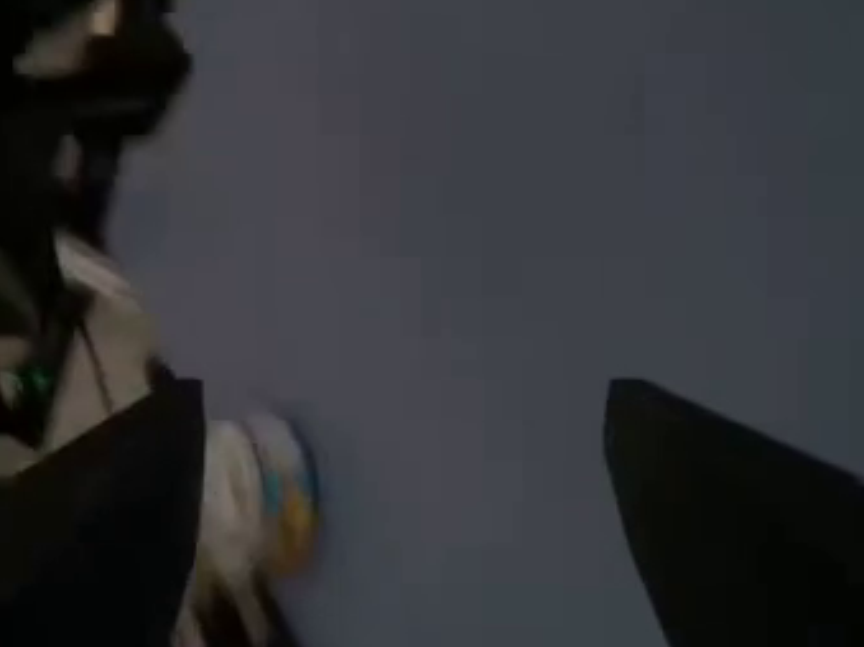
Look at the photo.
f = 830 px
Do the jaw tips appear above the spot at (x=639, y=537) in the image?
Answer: yes
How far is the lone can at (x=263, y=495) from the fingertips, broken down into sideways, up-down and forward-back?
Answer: left 4.0 cm, down 18.4 cm, forward 23.8 cm
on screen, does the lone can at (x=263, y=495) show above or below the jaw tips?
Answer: below
